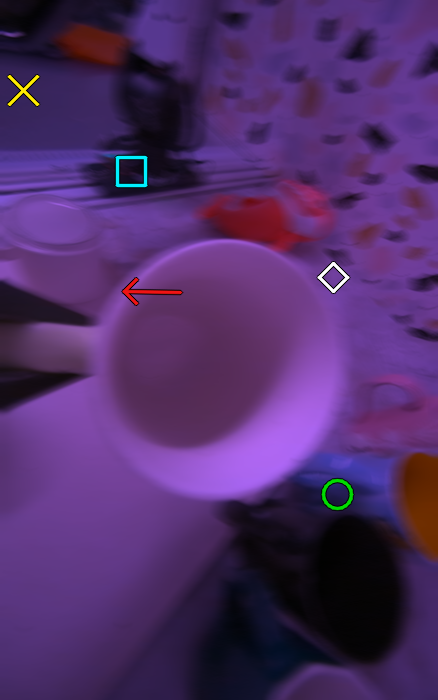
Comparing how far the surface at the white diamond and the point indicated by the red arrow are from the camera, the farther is the surface at the white diamond.
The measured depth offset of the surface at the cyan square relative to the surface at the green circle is 19.2 cm.
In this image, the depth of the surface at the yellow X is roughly 45.0 cm.
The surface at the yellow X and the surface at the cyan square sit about 26.3 cm from each other.
